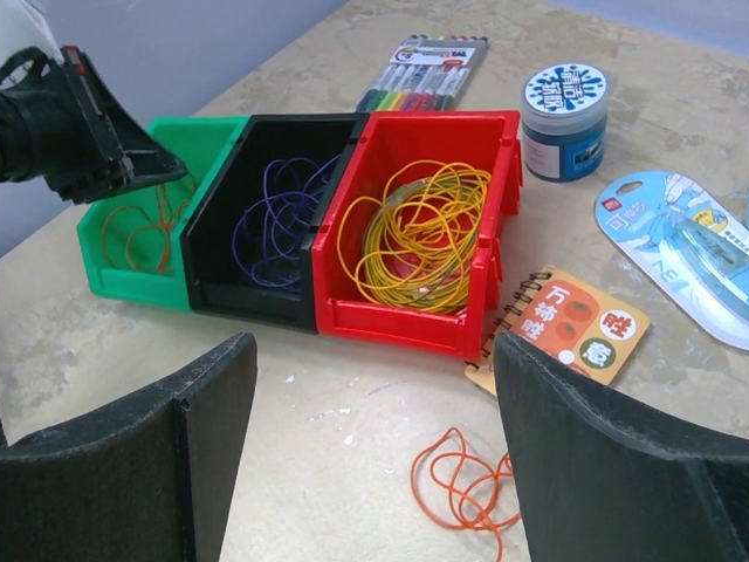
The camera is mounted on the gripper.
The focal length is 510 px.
**Question:** In a left-right flipped copy of this image, is the gripper to the left or right of the small orange notebook at pixel (565, 329)?
**Answer:** right

**Question:** For a person standing where the camera is and facing the same way, which hand, right or left, is farther from the small orange notebook at pixel (565, 329)?
**Answer:** left

